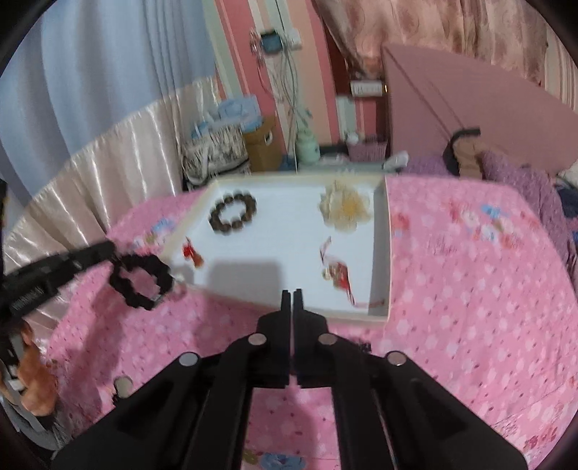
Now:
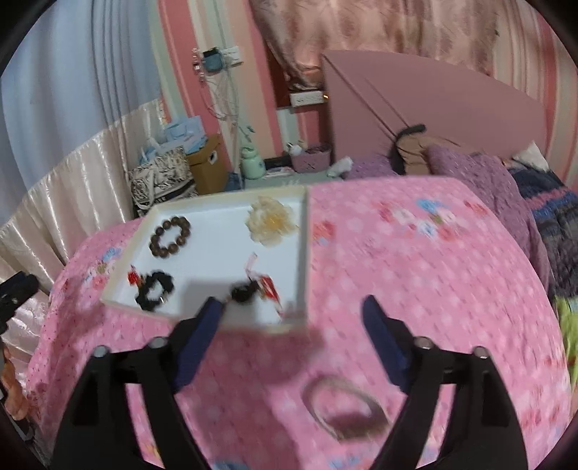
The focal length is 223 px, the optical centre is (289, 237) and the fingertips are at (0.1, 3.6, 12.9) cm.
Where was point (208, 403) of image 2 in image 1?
[269, 391]
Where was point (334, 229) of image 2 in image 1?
[408, 223]
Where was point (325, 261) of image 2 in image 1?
[400, 253]
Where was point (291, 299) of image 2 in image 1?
[367, 288]
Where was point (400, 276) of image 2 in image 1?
[467, 277]
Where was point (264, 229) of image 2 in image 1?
[340, 214]
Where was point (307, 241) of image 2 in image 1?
[388, 231]
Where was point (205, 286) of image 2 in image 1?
[274, 267]
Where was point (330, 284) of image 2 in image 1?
[404, 276]
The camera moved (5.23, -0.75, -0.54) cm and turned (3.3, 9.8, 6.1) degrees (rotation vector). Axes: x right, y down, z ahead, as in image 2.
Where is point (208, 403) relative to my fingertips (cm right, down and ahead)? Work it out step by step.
Match in image 1: (269, 391)
Lens distortion: too large to triangulate
Depth by eye ≈ 17.8 cm
Right of the camera ≈ -8.6 cm
Down from the camera ≈ 17.8 cm
Offset = (right, down, depth) − fingertips = (-8.6, 17.8, 17.8) − (0.1, 3.6, 12.9) = (-8.7, 14.2, 4.9) cm
Between the fingers? no
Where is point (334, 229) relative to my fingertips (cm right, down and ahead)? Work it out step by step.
Match in image 1: (408, 223)
Lens distortion: too large to triangulate
Depth by eye ≈ 32.1 cm
Right of the camera = (x − centre x) × depth ÷ focal length = (334 − 289) × 32.1 ÷ 223 = 6.5 cm
Down from the camera = (y − centre y) × depth ÷ focal length = (229 − 237) × 32.1 ÷ 223 = -1.2 cm
Offset = (right, down, depth) − fingertips = (6.5, -1.2, 32.1) − (0.1, 3.6, 12.9) = (6.4, -4.8, 19.2) cm
Between the fingers? no
